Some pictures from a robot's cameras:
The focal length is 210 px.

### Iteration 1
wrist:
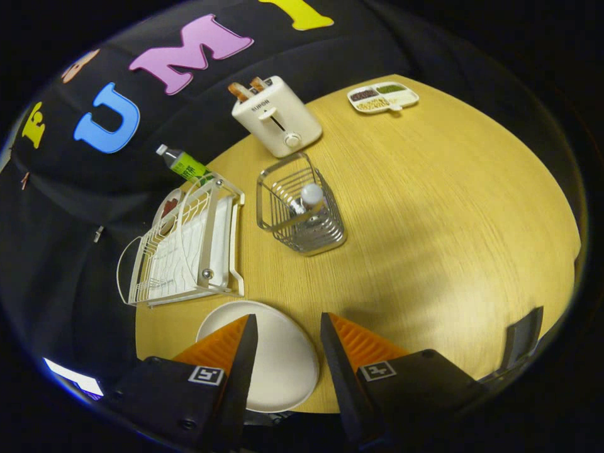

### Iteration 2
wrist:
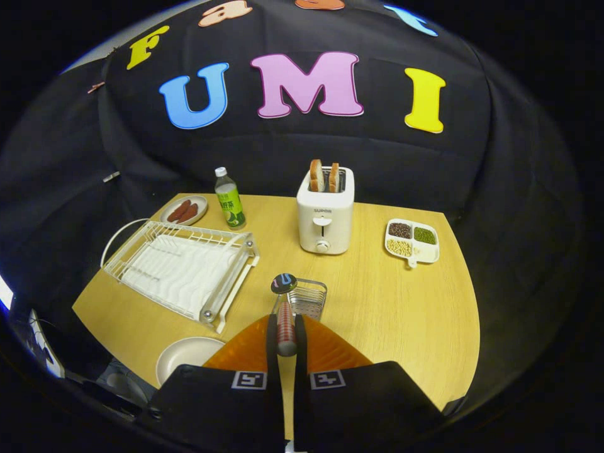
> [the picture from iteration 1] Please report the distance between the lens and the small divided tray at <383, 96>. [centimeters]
33.6 cm
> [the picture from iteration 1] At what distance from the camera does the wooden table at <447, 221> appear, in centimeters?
18.9 cm
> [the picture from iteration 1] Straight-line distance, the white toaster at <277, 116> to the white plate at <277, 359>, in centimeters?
42.7 cm
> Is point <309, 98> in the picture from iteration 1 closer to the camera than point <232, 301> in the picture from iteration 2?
no
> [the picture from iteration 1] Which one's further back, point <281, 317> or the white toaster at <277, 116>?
the white toaster at <277, 116>
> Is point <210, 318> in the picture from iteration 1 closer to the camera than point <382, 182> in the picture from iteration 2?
yes
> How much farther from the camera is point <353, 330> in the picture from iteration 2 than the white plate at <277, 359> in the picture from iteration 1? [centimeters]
11.6 cm
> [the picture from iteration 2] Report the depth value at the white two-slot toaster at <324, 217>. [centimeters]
41.3 cm
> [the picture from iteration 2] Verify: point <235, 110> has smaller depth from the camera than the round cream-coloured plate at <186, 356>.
no
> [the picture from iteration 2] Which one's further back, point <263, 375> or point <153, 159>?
point <153, 159>
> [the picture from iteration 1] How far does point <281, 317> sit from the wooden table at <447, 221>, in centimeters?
23.0 cm
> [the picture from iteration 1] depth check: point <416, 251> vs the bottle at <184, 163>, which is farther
the bottle at <184, 163>
